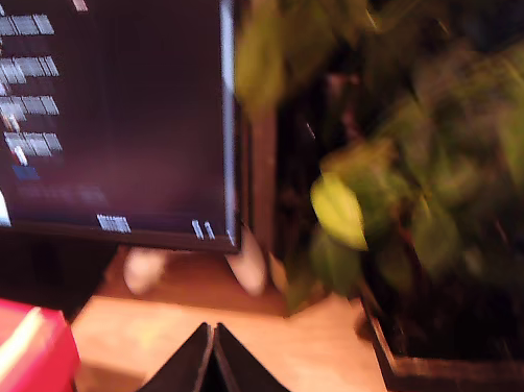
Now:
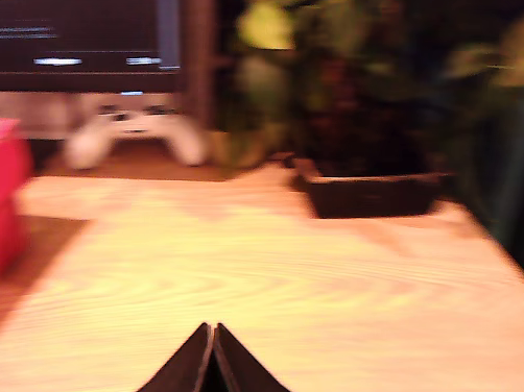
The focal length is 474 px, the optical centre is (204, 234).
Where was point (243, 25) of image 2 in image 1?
[318, 200]
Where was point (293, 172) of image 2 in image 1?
[362, 313]
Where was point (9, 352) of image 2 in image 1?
out of view
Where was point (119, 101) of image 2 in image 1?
hidden
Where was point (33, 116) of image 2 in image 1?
hidden
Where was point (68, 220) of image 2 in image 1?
[123, 372]
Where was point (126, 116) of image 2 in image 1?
hidden
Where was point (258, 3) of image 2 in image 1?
[333, 180]
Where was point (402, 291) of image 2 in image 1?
out of view
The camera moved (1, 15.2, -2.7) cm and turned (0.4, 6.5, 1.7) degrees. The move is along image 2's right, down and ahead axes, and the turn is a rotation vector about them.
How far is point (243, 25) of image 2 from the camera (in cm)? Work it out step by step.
In image 1: (318, 200)
Lens distortion: small
Without the rotation = (318, 200) rotated by (-0.4, -6.5, -1.7) degrees = (261, 201)
Parallax in y = 201 − 25 = 176 px
Pixels from centre = 201 − 234 = -33 px
Depth = (focal length × move down − pixels from centre × move ahead) / parallax = (474 × 15.2 − (-33) × (-2.7)) / 176 = (7204.8 − 89.1) / 176 = 7115.7 / 176 = 40.4 cm
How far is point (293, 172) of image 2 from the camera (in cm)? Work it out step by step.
In image 1: (362, 313)
Lens distortion: small
Without the rotation = (362, 313) rotated by (-0.4, -6.5, -1.7) degrees = (307, 310)
Parallax in y = 310 − 172 = 138 px
Pixels from centre = 310 − 234 = 76 px
Depth = (focal length × move down − pixels from centre × move ahead) / parallax = (474 × 15.2 − 76 × (-2.7)) / 138 = (7204.8 − (-205.2)) / 138 = 7410 / 138 = 53.7 cm
